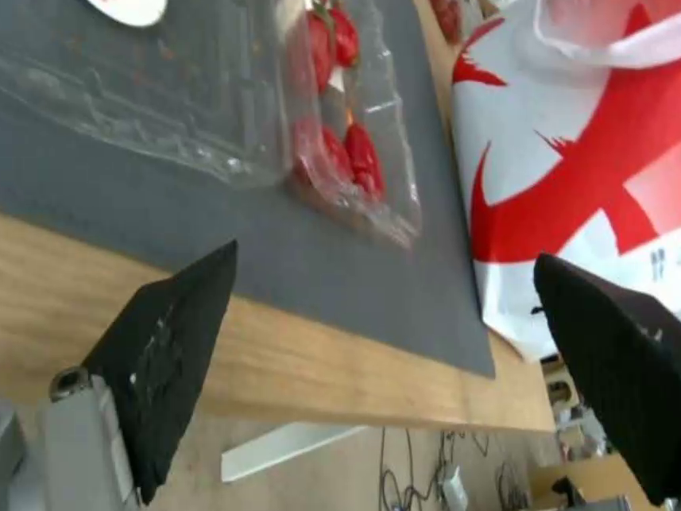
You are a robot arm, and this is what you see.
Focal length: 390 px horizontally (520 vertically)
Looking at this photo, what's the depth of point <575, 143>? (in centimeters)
about 33.0 cm
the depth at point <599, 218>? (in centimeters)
about 31.7 cm
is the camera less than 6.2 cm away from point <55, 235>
nope
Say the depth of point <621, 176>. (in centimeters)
about 30.6 cm
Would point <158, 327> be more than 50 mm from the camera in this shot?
yep
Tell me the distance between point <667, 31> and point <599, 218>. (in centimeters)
about 11.0 cm
